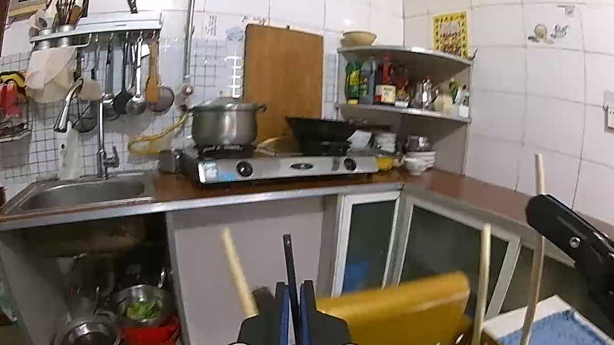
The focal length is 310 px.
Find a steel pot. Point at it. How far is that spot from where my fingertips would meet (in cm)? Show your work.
Where the fingertips would meet: at (292, 296), depth ~ 13.1 cm
Steel pot: at (224, 123), depth ~ 101.7 cm
Ahead = object depth - fingertip depth = 101.7 - 13.1 = 88.6 cm
Right of the fingertips ~ -23.2 cm
Down from the fingertips ~ -34.7 cm
Straight-line distance = sqrt(ahead**2 + right**2 + down**2) = sqrt(88.6**2 + (-23.2)**2 + (-34.7)**2) = 97.9 cm
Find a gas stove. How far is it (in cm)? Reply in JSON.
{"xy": [283, 165], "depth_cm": 103.5}
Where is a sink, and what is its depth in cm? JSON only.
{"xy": [86, 191], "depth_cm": 89.4}
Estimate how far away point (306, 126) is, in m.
1.219
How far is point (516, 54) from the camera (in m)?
1.099
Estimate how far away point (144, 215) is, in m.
0.898
